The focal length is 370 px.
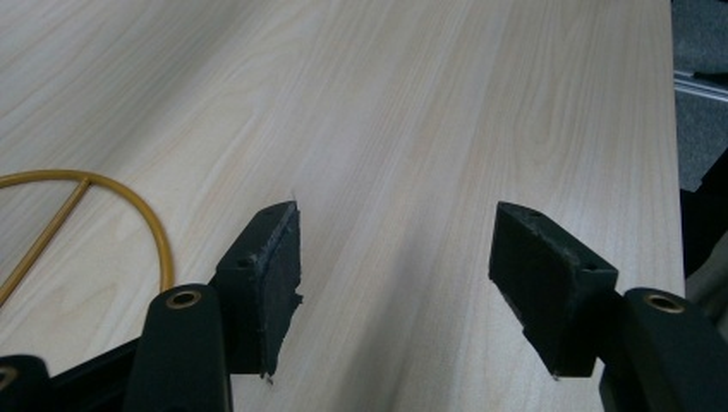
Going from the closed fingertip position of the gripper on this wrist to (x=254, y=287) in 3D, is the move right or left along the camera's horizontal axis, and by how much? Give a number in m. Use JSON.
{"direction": "left", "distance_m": 0.030}

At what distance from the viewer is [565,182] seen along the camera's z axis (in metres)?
0.19

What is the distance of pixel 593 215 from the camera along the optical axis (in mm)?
182

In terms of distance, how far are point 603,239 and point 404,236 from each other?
94 mm

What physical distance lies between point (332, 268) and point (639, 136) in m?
0.18

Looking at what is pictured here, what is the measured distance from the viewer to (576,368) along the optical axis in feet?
0.25

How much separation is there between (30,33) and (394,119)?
0.26 m

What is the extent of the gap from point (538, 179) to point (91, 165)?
238mm

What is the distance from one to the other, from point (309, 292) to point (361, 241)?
34mm

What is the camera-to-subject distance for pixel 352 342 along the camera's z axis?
154mm

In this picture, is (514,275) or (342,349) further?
(342,349)

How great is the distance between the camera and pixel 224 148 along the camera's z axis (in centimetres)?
20.5

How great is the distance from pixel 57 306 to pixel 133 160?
3.16 inches

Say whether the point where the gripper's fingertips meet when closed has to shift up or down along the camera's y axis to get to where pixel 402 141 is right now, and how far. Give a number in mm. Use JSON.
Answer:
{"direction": "up", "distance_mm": 43}

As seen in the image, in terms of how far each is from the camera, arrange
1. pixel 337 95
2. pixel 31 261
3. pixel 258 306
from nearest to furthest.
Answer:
pixel 258 306, pixel 31 261, pixel 337 95

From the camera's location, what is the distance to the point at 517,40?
248mm

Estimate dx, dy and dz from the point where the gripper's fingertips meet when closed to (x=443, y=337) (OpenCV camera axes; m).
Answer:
(0.023, 0.047, 0.041)

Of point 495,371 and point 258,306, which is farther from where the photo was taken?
point 495,371

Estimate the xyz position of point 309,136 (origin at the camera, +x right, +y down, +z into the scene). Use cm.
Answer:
(-3.0, -3.9, 20.8)

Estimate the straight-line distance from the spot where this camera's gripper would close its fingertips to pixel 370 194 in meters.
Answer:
0.08

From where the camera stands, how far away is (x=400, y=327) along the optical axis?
0.16m

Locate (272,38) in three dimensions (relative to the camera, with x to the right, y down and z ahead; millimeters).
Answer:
(-63, -114, 252)

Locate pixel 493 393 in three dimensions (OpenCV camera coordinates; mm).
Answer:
(50, 73, 143)

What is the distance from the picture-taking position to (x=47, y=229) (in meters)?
0.18

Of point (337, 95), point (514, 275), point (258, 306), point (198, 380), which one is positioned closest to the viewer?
point (198, 380)

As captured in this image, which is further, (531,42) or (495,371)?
(531,42)

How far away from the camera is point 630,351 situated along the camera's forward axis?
6.2 centimetres
